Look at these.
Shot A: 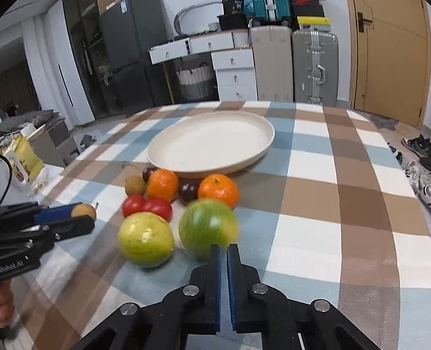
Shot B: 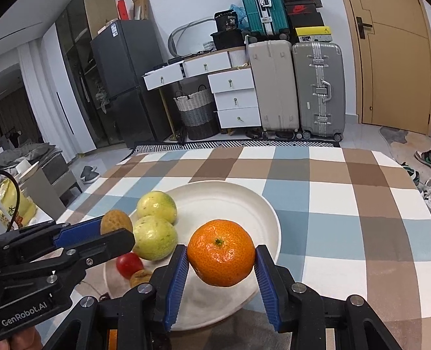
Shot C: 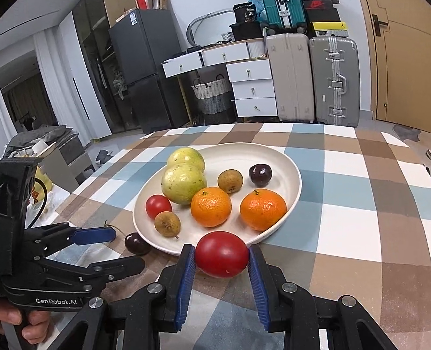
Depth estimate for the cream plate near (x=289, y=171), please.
The z-distance from the camera to the cream plate near (x=289, y=171) is 273 mm.

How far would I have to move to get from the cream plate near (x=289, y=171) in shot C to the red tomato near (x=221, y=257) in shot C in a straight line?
A straight line from the cream plate near (x=289, y=171) in shot C to the red tomato near (x=221, y=257) in shot C would be 199 mm long.

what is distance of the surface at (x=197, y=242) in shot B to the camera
As far as I can tell, the surface at (x=197, y=242) in shot B is 126 mm from the camera.

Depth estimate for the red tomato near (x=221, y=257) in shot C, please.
The estimated depth of the red tomato near (x=221, y=257) in shot C from the camera is 111 mm.

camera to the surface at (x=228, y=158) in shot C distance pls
Seen from the camera, the surface at (x=228, y=158) in shot C lies at a depth of 367 mm.

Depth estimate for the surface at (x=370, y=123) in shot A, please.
The surface at (x=370, y=123) in shot A is at a depth of 409 mm.

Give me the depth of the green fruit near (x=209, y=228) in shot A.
The distance from the camera to the green fruit near (x=209, y=228) in shot A is 160 mm.

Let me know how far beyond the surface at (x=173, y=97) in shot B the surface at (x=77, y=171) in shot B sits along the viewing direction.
Measured from the camera, the surface at (x=77, y=171) in shot B sits behind the surface at (x=173, y=97) in shot B by 474 mm.

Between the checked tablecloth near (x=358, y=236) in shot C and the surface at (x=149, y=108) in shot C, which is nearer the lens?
Weighing the surface at (x=149, y=108) in shot C against the checked tablecloth near (x=358, y=236) in shot C for camera distance, the nearer is the checked tablecloth near (x=358, y=236) in shot C.

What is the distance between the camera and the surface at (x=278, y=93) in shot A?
The range from the camera to the surface at (x=278, y=93) in shot A is 1783 mm.

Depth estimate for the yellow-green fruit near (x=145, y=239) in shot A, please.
As far as I can tell, the yellow-green fruit near (x=145, y=239) in shot A is 174 mm from the camera.

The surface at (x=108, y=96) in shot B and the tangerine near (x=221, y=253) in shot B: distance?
The segment joining the surface at (x=108, y=96) in shot B and the tangerine near (x=221, y=253) in shot B has a length of 2836 mm.

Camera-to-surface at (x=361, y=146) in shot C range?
The estimated depth of the surface at (x=361, y=146) in shot C from the camera is 329 mm.

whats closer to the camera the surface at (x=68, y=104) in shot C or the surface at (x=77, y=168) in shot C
Of the surface at (x=68, y=104) in shot C and the surface at (x=77, y=168) in shot C, the one in front from the camera's view is the surface at (x=77, y=168) in shot C.

